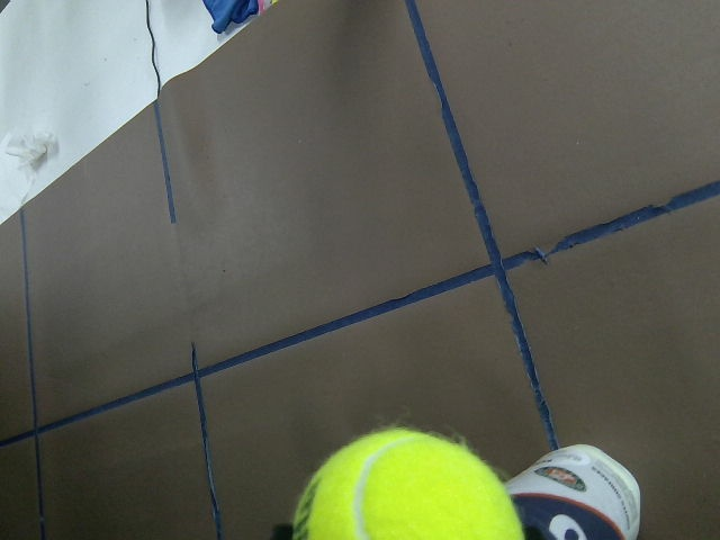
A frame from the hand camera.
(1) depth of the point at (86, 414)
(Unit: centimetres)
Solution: 77.1 cm
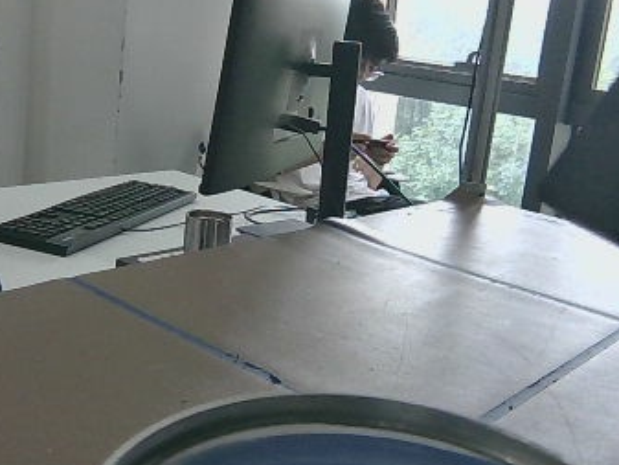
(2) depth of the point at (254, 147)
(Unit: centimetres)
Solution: 116.2 cm
